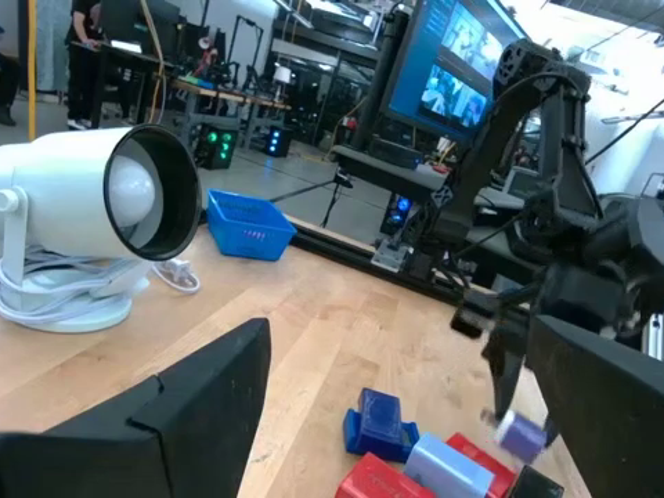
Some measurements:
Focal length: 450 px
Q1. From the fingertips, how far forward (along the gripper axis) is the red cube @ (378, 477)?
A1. For the fingertips to be even with the red cube @ (378, 477), the arm must advance 131 millimetres.

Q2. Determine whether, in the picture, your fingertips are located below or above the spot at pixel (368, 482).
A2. The fingertips appear above the spot at pixel (368, 482) in the picture.

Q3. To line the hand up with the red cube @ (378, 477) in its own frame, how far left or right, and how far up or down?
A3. The in-plane displacement from the gripper axis to the red cube @ (378, 477) amounts to 4 millimetres to the right and 184 millimetres down.

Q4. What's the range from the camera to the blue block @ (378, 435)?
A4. The camera is separated from the blue block @ (378, 435) by 336 millimetres.

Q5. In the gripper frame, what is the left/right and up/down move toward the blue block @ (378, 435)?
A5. The in-plane displacement from the gripper axis to the blue block @ (378, 435) amounts to 6 millimetres to the right and 187 millimetres down.

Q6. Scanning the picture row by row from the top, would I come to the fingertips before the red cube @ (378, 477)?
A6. Yes.

